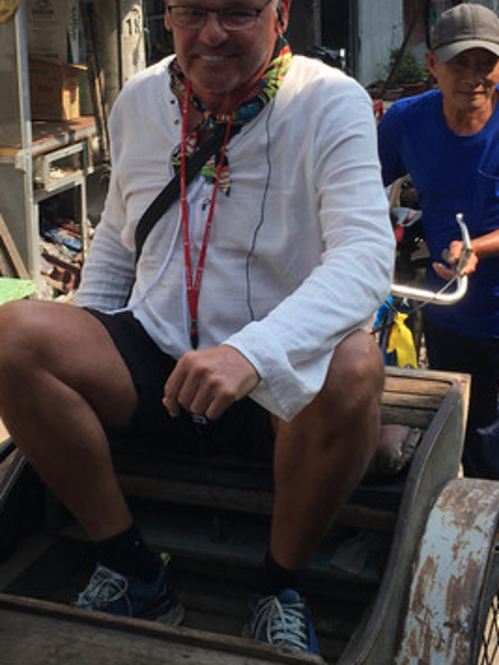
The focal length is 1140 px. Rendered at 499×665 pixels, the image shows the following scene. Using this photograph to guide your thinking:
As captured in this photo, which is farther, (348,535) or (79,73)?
(79,73)

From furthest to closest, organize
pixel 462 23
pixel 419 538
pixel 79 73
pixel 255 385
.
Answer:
1. pixel 79 73
2. pixel 462 23
3. pixel 419 538
4. pixel 255 385

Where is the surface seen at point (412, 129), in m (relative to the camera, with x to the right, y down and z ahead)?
(0.56, -0.70, 3.94)

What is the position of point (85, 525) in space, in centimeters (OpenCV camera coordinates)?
(-36, 41, 248)

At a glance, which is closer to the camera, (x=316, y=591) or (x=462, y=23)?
(x=316, y=591)

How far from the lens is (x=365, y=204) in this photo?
2396mm

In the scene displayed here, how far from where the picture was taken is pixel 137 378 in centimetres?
255

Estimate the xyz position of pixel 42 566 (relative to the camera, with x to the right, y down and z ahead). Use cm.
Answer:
(-50, 56, 276)

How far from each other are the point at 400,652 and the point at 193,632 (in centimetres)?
42

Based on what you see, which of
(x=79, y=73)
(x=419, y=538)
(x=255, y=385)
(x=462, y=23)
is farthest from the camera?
(x=79, y=73)

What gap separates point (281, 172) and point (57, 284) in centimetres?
507

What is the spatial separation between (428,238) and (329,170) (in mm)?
1689

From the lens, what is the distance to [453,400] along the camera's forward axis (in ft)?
9.26

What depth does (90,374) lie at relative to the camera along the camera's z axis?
2.44 m

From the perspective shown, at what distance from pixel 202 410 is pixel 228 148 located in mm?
757

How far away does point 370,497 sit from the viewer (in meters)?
2.61

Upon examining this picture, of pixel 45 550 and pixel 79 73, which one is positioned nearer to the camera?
pixel 45 550

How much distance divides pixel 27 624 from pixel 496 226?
222 cm

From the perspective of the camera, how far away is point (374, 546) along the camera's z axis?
269 cm

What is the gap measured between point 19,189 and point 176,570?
453cm

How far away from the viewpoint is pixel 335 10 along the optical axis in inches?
600

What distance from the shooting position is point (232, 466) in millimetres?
2643

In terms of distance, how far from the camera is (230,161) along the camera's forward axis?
251cm
